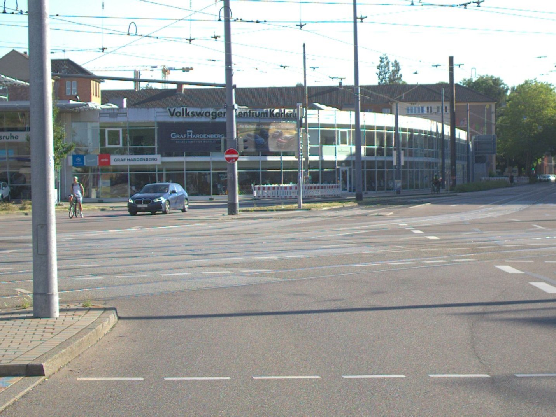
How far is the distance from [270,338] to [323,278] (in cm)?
678

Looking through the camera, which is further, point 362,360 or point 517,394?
point 362,360

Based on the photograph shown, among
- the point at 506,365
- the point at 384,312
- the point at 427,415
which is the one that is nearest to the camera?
the point at 427,415

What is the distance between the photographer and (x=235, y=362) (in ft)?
38.1

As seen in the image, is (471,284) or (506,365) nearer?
(506,365)

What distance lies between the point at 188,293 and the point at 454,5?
48.5ft

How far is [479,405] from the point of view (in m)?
9.35

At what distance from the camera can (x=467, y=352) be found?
40.7 feet

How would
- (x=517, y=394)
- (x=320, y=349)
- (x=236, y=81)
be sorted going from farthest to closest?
1. (x=236, y=81)
2. (x=320, y=349)
3. (x=517, y=394)

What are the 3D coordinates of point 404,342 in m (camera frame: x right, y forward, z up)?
(1.23, 13.00, -1.30)

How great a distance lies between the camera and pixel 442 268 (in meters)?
22.2

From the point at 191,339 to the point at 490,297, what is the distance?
581 cm

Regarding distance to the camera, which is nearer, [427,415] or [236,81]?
[427,415]

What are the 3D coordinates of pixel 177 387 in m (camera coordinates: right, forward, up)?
(-0.76, 10.12, -1.35)

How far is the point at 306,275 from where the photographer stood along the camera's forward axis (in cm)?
2074

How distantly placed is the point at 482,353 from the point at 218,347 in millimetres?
2476

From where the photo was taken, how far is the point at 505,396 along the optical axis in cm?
978

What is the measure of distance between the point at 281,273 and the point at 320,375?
34.7 feet

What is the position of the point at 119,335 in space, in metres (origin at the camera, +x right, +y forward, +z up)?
(-1.57, 13.23, -1.25)

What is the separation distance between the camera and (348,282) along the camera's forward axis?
19.6m

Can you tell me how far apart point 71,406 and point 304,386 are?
1880mm

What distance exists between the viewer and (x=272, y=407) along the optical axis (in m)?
9.31

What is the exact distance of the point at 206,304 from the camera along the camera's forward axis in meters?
16.4
